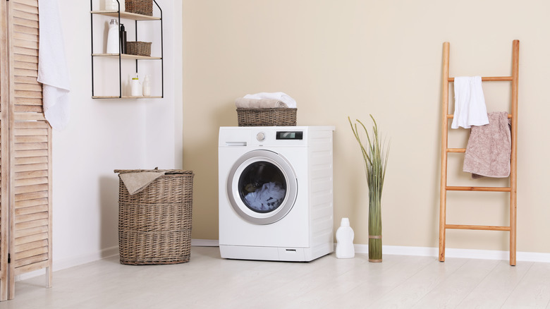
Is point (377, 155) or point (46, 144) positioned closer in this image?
point (46, 144)

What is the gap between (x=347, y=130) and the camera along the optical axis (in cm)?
423

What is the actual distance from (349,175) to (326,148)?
0.28 metres

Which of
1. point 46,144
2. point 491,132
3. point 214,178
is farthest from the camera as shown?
point 214,178

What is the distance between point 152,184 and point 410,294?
1.61 meters

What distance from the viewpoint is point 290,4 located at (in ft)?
14.2

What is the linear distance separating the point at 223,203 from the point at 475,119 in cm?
158

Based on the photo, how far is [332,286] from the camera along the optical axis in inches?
127

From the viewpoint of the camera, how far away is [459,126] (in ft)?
12.9

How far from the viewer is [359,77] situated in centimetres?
419

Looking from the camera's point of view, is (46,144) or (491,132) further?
(491,132)

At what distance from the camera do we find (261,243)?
12.8 feet

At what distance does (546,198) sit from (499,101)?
628 millimetres

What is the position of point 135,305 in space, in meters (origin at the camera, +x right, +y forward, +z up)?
(-0.61, 2.85, -0.65)

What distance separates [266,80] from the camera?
173 inches

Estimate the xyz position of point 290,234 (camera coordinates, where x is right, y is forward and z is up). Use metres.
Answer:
(0.09, 3.84, -0.47)

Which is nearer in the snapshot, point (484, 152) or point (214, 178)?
point (484, 152)

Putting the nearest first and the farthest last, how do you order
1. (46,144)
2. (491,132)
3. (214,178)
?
1. (46,144)
2. (491,132)
3. (214,178)

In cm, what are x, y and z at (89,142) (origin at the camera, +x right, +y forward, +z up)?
(-113, 399, 7)

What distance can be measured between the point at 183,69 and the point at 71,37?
0.95m

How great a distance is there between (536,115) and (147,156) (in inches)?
100

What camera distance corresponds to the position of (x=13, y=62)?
2.94 m

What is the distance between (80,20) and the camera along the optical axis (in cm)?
389
